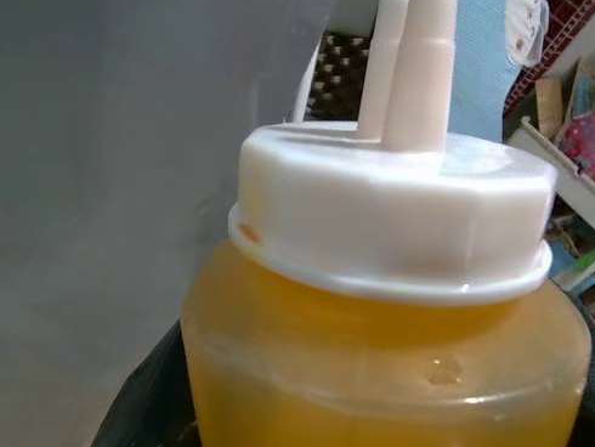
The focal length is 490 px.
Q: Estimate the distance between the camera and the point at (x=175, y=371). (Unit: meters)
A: 0.063
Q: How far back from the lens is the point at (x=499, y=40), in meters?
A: 0.786
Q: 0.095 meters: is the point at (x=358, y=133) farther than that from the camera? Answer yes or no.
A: No.
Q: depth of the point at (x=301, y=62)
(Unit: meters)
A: 0.322
